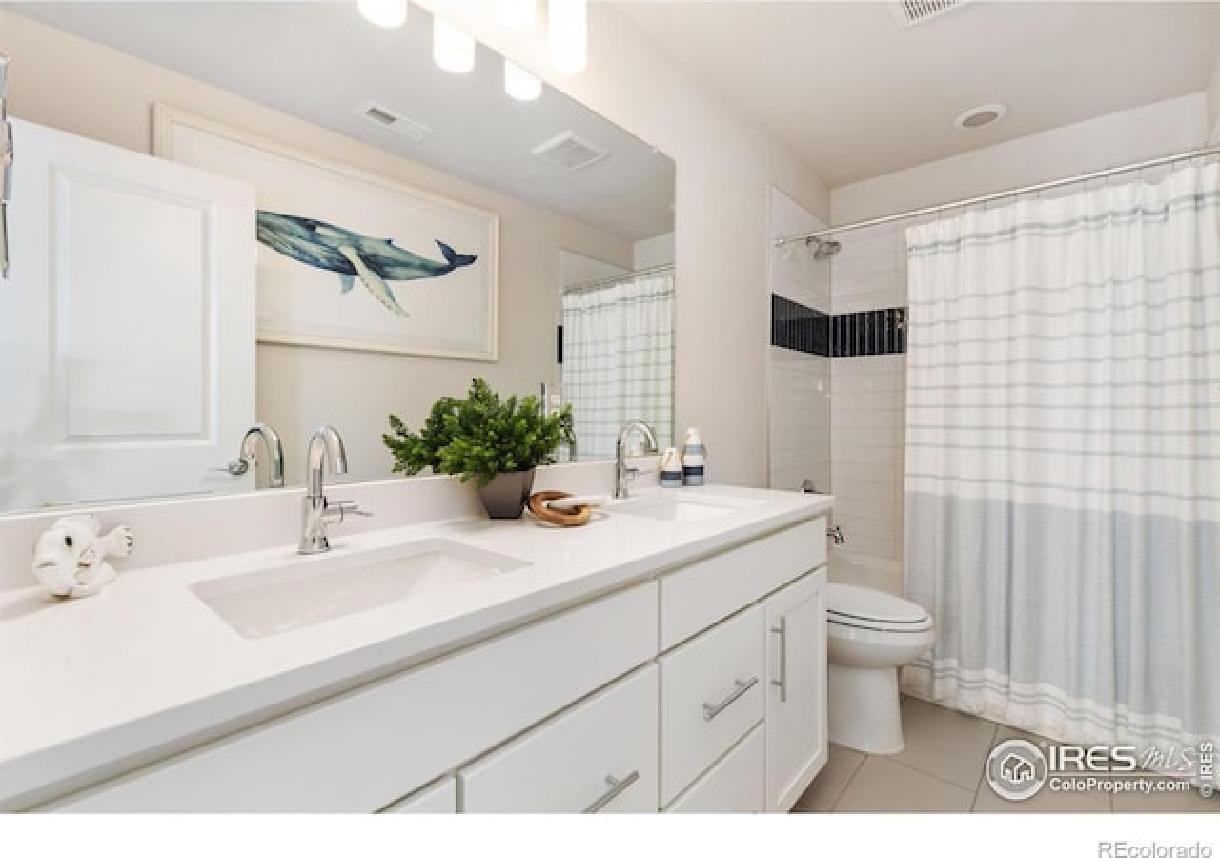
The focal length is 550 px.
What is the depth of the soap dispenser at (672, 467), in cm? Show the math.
Opposite edges: (671, 446), (671, 487)
Real span: about 13.2 cm
Span in pixels = 487 - 446 = 41 px
Distance = focal length * real span / span in pixels = 550 * 13.2 / 41 = 177.1 cm
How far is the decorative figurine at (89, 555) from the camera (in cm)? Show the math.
Opposite edges: (34, 551), (132, 551)
Real span: about 12.7 cm
Span in pixels = 132 - 34 = 98 px
Distance = focal length * real span / span in pixels = 550 * 12.7 / 98 = 71.3 cm
